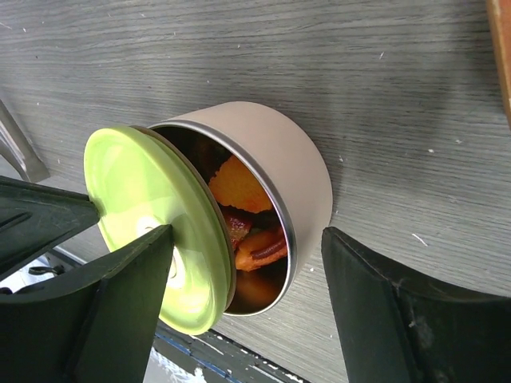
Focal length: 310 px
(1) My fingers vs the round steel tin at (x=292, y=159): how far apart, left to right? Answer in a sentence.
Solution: The horizontal offset in the image from the tool tip to the round steel tin at (x=292, y=159) is 2.1 cm to the right.
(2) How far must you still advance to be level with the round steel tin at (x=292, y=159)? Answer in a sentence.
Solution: Moving straight along its axis, the tool tip reaches the level of the round steel tin at (x=292, y=159) after 2.7 cm.
